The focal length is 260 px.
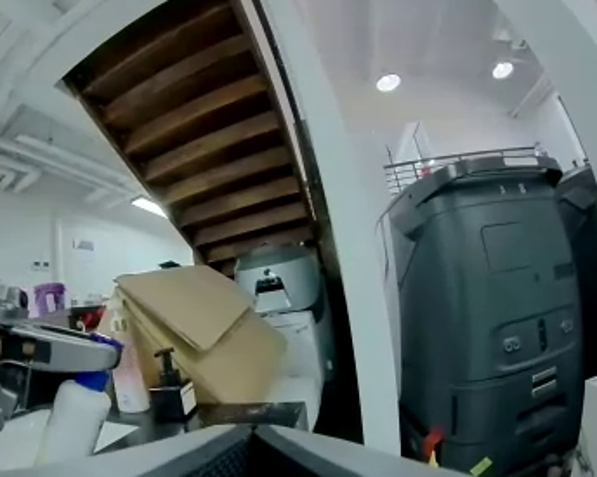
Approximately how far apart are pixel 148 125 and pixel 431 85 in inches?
181.64

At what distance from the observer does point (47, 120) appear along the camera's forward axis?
1.58m

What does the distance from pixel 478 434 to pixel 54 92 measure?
105.18 inches

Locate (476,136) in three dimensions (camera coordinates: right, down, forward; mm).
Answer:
(3416, -2072, 4717)

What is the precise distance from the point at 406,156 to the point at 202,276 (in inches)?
216.11

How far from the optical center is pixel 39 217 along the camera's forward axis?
196.1 centimetres

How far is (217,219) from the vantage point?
93.48 inches

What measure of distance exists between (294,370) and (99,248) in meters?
2.94

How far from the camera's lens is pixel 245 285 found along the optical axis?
1.50 m

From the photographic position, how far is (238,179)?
2.08 metres

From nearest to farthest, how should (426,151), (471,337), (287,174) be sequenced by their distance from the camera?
(471,337) → (287,174) → (426,151)

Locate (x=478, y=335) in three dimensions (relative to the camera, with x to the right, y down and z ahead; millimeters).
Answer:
(480, 229, 603)

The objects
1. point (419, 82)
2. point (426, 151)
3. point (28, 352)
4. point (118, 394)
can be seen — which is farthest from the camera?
point (426, 151)

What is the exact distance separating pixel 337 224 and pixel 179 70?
157.9 centimetres

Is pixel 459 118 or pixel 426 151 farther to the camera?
pixel 426 151

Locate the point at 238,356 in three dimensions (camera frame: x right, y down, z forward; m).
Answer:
(-0.153, 0.305, 0.621)

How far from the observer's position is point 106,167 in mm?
2209

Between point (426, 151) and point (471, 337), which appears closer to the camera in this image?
point (471, 337)

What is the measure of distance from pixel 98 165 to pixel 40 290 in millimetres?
1710

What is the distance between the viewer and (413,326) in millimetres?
787

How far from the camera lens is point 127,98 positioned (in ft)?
5.14

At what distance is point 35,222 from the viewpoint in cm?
191.7

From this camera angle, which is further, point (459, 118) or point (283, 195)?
point (459, 118)
